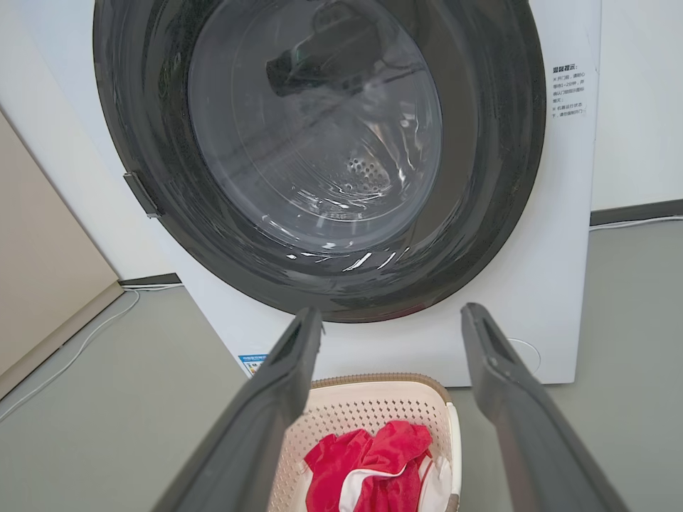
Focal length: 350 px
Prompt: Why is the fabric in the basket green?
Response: The fabric in the basket isn't green; it is red and white.

Prompt: Give me the direct distance from point (x=52, y=479) to the basket near (x=372, y=405). Report lengths in centimetres. Roughly is fine.
Response: 76

Prompt: Find the depth of point (x=490, y=160). Report lengths in centimetres. Roughly is fine.
Response: 35

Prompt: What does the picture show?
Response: A gripper is positioned over a laundry basket holding red and white fabric, in front of a white front-loading washing machine with a dark round door.

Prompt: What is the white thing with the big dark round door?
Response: A washing machine

Prompt: In terms of distance from the camera, does the basket near (x=372, y=405) exceed point (x=439, y=110)? (yes/no)
Response: Yes.

Prompt: Which of point (x=52, y=479) or point (x=158, y=314) is the shorter distance from the camera?
Response: point (x=52, y=479)

